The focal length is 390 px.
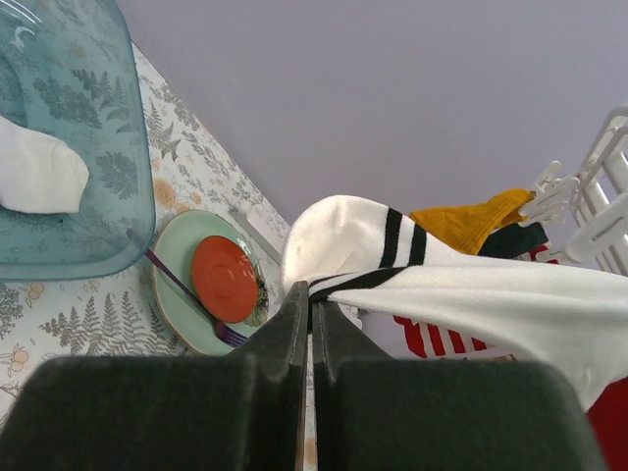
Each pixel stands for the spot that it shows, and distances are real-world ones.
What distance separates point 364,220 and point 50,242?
1.065ft

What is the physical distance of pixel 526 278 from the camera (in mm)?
162

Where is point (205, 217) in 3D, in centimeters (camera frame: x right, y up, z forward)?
(-14.8, 3.1, 52.4)

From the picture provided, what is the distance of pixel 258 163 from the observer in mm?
690

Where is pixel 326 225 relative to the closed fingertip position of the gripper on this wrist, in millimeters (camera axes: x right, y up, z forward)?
(7, 26, 19)

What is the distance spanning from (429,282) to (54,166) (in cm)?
36.4

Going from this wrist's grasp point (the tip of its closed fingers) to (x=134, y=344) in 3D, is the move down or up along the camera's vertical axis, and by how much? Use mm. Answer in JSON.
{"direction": "down", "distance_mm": 89}

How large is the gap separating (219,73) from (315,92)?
0.15m

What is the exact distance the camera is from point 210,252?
0.50 m

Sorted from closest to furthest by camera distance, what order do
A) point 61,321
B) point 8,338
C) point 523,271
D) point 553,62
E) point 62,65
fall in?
point 523,271 → point 8,338 → point 61,321 → point 62,65 → point 553,62

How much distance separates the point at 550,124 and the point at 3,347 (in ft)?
2.41

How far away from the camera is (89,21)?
49.7 cm

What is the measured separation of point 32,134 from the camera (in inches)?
14.05

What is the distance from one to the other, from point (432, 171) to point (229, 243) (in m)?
0.37

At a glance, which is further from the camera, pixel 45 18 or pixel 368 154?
pixel 368 154

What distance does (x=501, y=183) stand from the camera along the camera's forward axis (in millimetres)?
673

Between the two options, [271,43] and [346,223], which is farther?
[271,43]

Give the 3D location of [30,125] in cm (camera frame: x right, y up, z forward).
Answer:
(-28.3, 11.5, 38.1)

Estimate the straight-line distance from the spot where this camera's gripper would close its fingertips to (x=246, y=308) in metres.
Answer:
0.39

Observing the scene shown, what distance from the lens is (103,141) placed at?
17.67 inches

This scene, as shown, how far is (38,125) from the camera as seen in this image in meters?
0.39

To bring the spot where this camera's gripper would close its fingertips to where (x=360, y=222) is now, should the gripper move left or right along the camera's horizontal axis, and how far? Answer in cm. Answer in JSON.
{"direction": "right", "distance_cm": 2.2}

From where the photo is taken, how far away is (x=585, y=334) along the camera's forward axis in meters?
0.17

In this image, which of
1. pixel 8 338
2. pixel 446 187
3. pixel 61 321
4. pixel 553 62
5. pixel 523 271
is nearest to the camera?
pixel 523 271

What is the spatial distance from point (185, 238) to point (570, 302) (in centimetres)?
42.0

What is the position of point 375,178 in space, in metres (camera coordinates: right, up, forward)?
(0.109, 0.110, 0.690)

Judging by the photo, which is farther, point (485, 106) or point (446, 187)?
point (446, 187)
